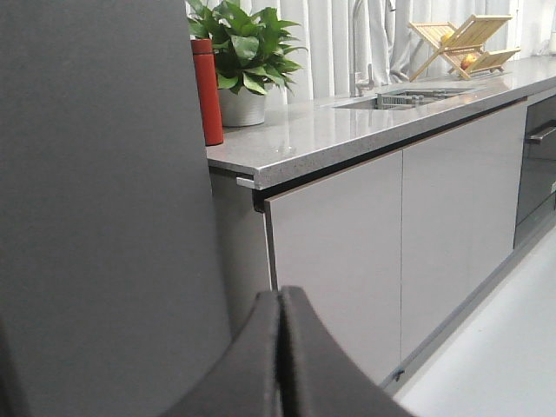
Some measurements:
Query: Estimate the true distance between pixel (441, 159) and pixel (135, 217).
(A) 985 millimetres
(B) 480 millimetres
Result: A
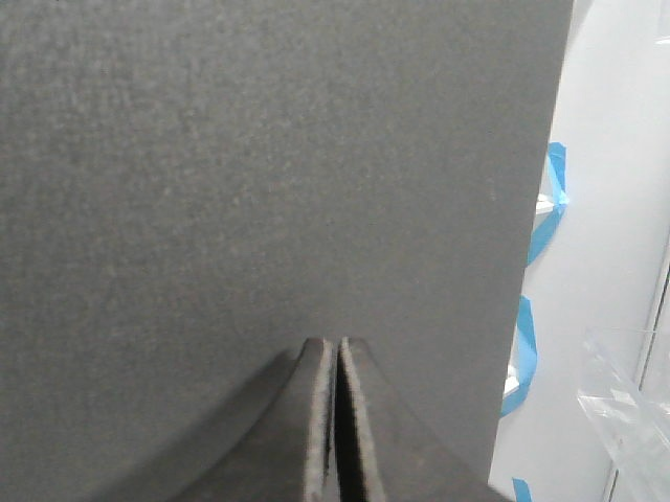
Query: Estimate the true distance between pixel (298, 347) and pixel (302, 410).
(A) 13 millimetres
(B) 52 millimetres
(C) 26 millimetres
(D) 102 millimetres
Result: B
